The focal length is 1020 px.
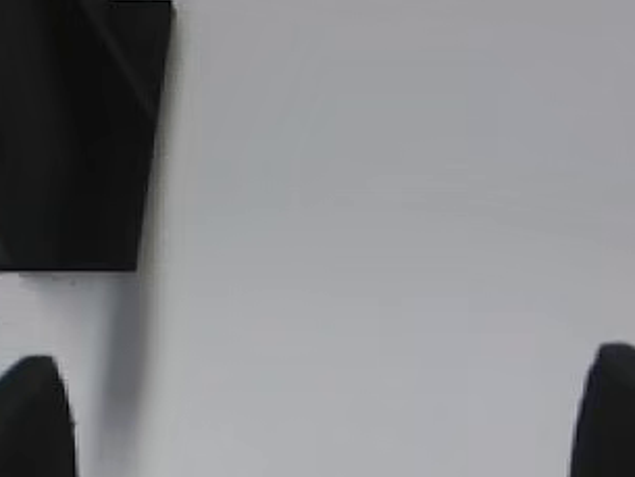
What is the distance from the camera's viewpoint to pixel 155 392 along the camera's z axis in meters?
0.38

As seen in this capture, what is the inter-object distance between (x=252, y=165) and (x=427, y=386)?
0.12 meters

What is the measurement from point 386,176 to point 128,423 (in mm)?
147

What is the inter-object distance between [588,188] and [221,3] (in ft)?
0.64

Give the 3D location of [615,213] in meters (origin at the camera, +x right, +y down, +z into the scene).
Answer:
(0.122, -0.010, 0.416)

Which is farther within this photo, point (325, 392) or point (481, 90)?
point (481, 90)

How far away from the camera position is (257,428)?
36.6 cm

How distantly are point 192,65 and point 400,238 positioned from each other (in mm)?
133

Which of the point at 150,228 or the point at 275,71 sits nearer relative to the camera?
the point at 150,228

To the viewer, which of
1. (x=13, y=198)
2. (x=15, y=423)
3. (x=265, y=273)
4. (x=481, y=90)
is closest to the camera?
(x=15, y=423)

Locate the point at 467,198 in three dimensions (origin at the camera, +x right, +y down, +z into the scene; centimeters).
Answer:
(6.2, -1.6, 42.2)

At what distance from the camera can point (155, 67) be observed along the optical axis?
464 mm

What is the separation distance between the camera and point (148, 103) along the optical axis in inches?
17.40

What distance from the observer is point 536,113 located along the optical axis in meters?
0.45

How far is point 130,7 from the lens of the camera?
486 millimetres

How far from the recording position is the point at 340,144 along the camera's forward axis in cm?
44.0

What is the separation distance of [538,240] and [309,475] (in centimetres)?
13.4

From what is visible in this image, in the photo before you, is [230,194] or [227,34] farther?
[227,34]

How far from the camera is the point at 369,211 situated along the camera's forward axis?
1.375 ft

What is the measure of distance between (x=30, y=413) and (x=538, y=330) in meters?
0.30

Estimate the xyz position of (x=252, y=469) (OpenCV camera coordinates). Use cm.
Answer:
(-2.2, 8.0, 35.7)

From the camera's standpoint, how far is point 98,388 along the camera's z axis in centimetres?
37.6

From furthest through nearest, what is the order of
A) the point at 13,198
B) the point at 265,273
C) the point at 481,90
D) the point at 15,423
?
the point at 481,90 > the point at 265,273 > the point at 13,198 > the point at 15,423
